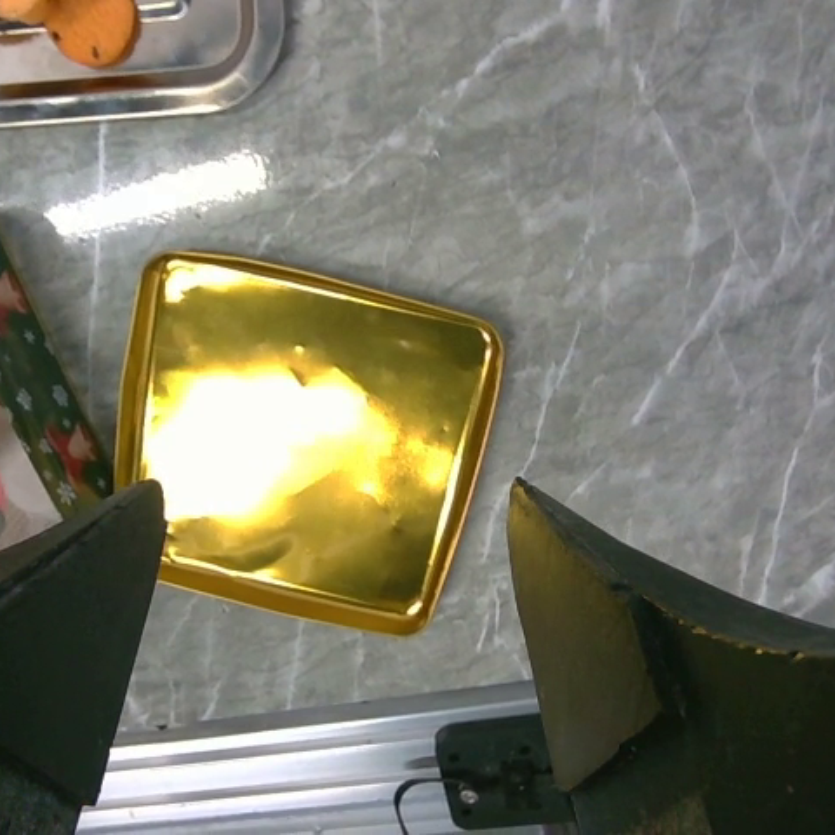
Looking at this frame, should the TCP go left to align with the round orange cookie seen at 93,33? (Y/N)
Y
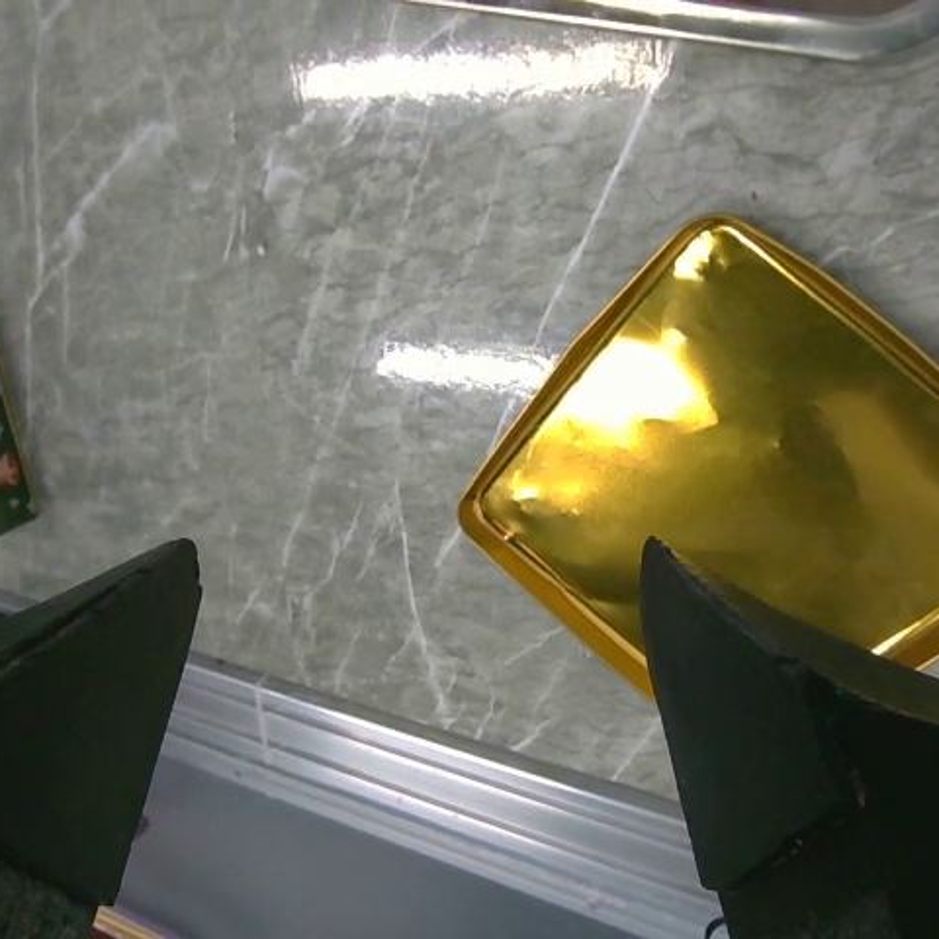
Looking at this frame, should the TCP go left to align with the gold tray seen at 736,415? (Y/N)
N
